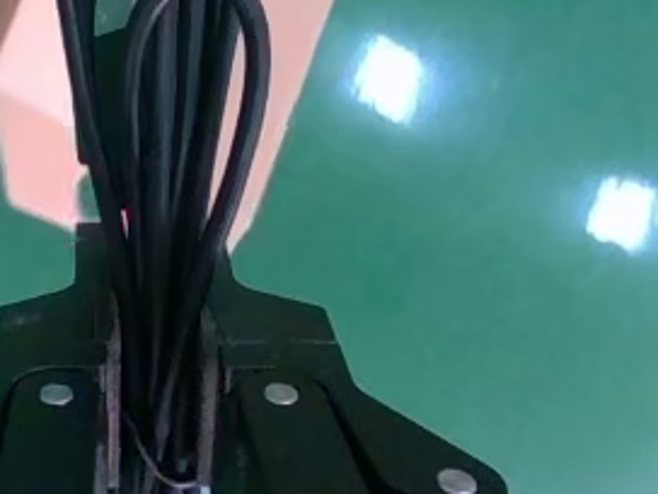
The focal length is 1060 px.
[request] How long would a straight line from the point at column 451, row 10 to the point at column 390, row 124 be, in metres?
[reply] Roughly 0.085 m.
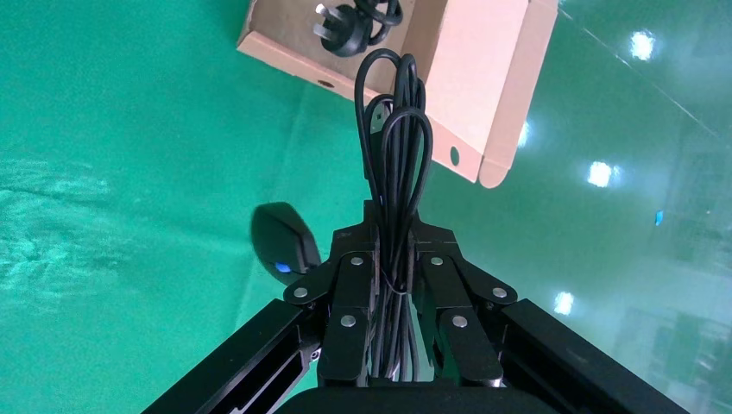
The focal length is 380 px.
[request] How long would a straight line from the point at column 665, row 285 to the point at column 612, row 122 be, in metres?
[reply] Roughly 0.464 m.
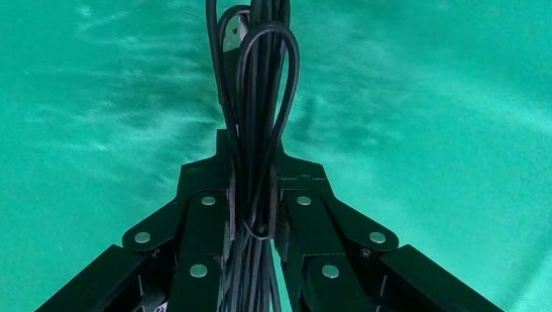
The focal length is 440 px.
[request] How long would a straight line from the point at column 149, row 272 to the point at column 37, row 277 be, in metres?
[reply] Roughly 0.116 m.
